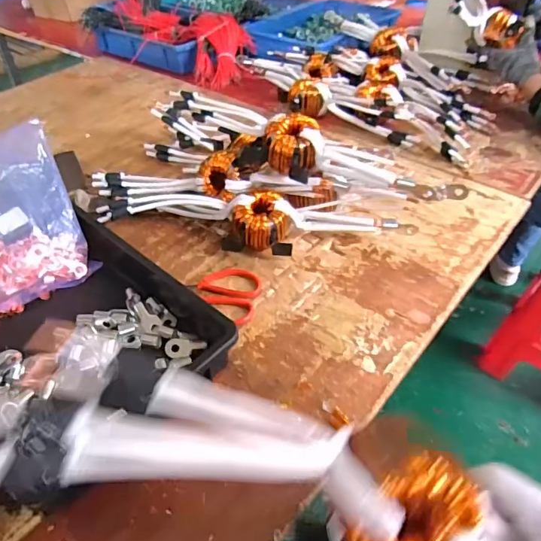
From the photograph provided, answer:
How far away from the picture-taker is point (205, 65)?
3.713 feet

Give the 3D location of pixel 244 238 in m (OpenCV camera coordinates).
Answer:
(-0.038, -0.046, 0.611)

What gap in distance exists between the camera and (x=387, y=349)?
0.517 meters

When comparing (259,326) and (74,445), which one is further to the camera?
(259,326)

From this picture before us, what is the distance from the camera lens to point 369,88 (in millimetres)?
924

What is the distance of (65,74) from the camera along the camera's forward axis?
1215mm

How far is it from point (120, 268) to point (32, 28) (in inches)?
75.45

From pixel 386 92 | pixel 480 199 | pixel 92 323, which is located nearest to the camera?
pixel 92 323

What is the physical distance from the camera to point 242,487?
16.14 inches

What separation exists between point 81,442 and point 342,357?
339mm

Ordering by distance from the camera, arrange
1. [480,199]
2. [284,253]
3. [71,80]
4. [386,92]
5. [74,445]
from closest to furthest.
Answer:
[74,445], [284,253], [480,199], [386,92], [71,80]

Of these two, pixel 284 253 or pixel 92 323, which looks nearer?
pixel 92 323

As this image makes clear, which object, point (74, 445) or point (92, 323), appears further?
point (92, 323)

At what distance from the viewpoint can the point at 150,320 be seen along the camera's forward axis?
1.755ft

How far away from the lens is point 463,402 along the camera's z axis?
1.254 m

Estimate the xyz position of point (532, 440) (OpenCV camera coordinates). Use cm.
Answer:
(69.6, 45.4, 118.9)

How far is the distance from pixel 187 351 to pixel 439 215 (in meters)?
0.448

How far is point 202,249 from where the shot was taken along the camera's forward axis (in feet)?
2.142

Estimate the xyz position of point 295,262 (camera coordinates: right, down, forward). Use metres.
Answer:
(0.035, -0.011, 0.626)

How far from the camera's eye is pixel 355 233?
67.2 cm

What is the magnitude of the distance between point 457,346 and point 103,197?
3.671 ft

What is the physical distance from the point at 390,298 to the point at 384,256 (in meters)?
0.079

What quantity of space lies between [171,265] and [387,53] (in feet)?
2.595
